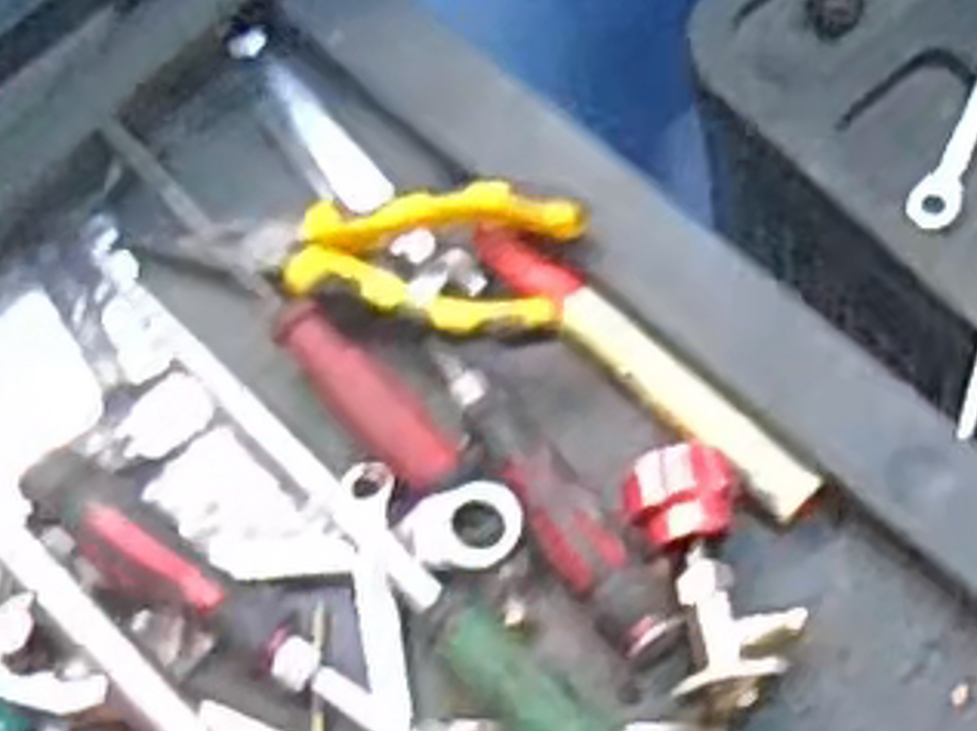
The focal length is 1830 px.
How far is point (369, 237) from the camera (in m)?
0.58
